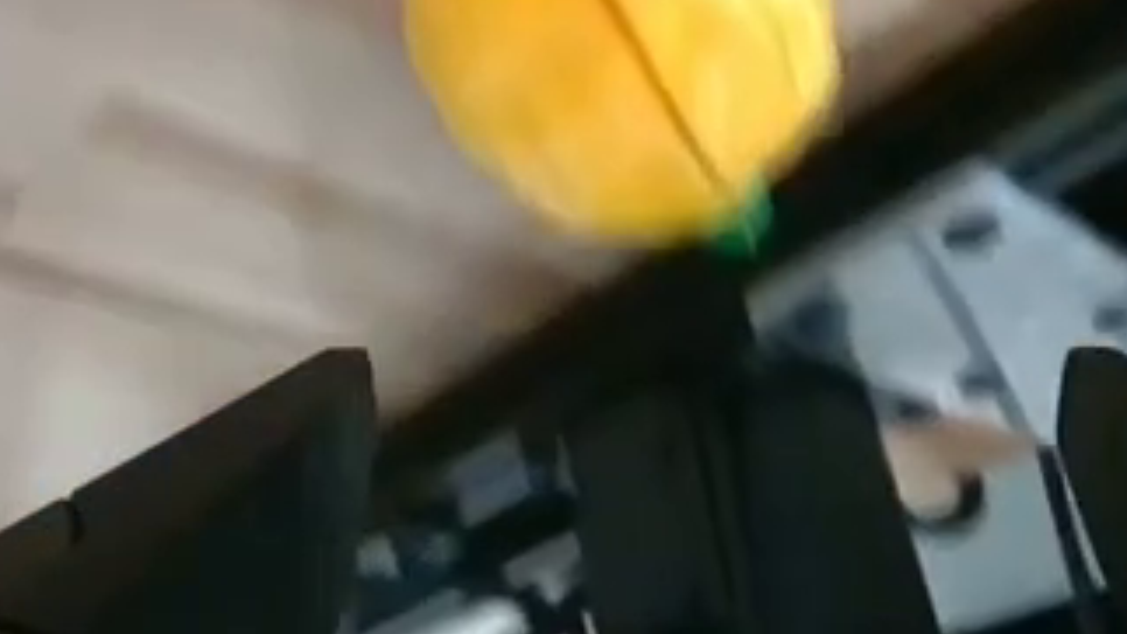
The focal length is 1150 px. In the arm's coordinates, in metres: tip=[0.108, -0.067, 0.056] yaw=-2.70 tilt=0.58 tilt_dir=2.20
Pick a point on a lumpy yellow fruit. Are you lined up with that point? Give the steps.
Lumpy yellow fruit: at (621, 12)
Spot straight below the gripper: (708, 187)
Error right in the picture ≈ -0.009 m
Error up in the picture ≈ 0.022 m
Picture right, in the arm's axes = (cos(yaw), sin(yaw)) = (cos(-2.70), sin(-2.70)) = (-0.904, -0.427)
Picture up, in the arm's axes = (-sin(yaw), cos(yaw)) = (0.427, -0.904)
Move = error right × picture right + error up × picture up = -0.009 × (-0.904, -0.427) + 0.022 × (0.427, -0.904) = (0.018, -0.016) m
New position = tip + move = (0.108, -0.067) + (0.018, -0.016) = (0.126, -0.083) m
Length of the move = √(0.018² + (-0.016)²) = 0.024 m
Lined up (within 0.02 m)? 0.024 ≥ 0.02, so no
